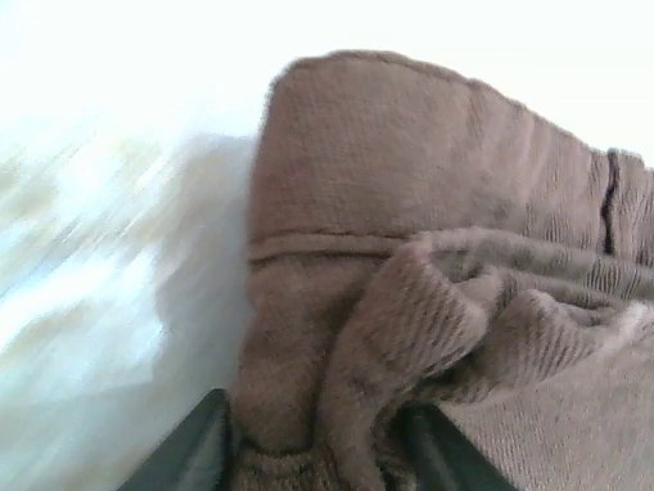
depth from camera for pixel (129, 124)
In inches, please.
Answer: 3.8 inches.
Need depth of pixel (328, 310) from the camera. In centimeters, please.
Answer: 9.0 centimeters.
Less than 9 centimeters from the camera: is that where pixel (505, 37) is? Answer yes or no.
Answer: No.
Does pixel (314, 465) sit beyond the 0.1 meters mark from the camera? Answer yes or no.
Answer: No.
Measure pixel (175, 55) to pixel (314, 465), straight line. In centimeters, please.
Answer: 8.3 centimeters.
